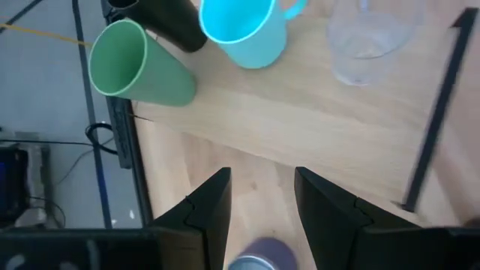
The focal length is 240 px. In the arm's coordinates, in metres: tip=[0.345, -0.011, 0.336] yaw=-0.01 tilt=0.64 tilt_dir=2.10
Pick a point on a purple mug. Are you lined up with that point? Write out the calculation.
Purple mug: at (255, 253)
Where the gripper would land if it went straight down: (309, 183)
Offset right in the picture ≈ -0.094 m
Offset up in the picture ≈ -0.107 m
Picture right, in the arm's axes = (cos(yaw), sin(yaw)) = (cos(-0.01), sin(-0.01)) = (1.000, -0.010)
Picture up, in the arm's axes = (-sin(yaw), cos(yaw)) = (0.010, 1.000)
Move = offset right × picture right + offset up × picture up = -0.094 × (1.000, -0.010) + (-0.107) × (0.010, 1.000) = (-0.095, -0.106) m
Target = tip + move = (0.345, -0.011) + (-0.095, -0.106) = (0.250, -0.117) m
Length of the move = √((-0.095)² + (-0.106)²) = 0.142 m
Lined up (within 0.02 m)? 0.142 ≥ 0.02, so no
